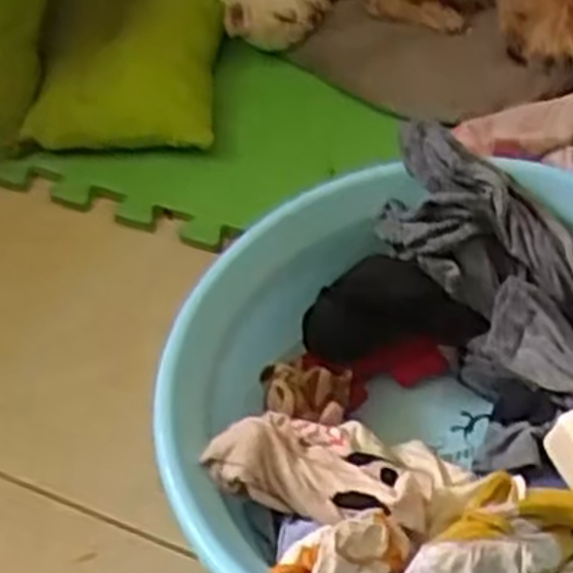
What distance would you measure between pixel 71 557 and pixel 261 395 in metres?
0.161

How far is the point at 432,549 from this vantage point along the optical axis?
19.38 inches

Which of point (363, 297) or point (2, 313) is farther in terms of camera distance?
point (2, 313)

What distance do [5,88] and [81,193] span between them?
10.7 cm

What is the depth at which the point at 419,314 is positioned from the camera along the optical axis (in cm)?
65.5

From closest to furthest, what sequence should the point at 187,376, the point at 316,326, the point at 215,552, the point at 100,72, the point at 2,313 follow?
the point at 215,552, the point at 187,376, the point at 316,326, the point at 2,313, the point at 100,72

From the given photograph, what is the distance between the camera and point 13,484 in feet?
2.290

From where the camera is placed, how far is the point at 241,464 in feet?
1.762

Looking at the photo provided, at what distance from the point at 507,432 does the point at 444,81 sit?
1.358 ft

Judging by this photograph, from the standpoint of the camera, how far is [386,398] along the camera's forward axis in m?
0.692

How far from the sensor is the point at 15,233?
0.854 m

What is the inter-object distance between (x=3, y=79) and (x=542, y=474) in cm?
55.2

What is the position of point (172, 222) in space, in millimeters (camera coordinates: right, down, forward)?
(-95, -54, 835)

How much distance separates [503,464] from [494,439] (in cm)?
1.7

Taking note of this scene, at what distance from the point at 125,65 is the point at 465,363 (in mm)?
431

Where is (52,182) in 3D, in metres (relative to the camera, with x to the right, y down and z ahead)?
(-0.203, -0.091, 0.876)

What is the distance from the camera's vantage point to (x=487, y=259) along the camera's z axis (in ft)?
2.086

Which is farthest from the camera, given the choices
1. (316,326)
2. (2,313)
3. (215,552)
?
(2,313)

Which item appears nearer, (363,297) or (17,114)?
(363,297)

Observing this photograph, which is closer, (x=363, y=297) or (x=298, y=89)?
(x=363, y=297)

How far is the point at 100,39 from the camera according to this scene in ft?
2.976

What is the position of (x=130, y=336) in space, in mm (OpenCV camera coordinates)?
(-119, 38, 763)

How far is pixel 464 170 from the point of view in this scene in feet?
2.023
